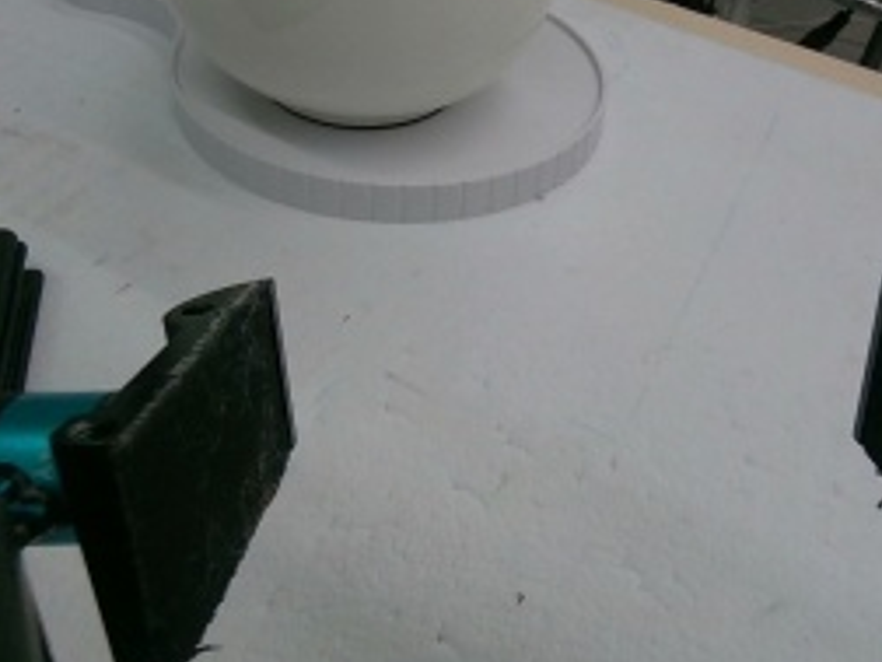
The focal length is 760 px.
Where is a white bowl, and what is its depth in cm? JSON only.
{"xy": [369, 33], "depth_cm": 21.5}
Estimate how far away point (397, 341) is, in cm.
21.8
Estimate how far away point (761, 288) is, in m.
0.250
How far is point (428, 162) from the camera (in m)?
0.256
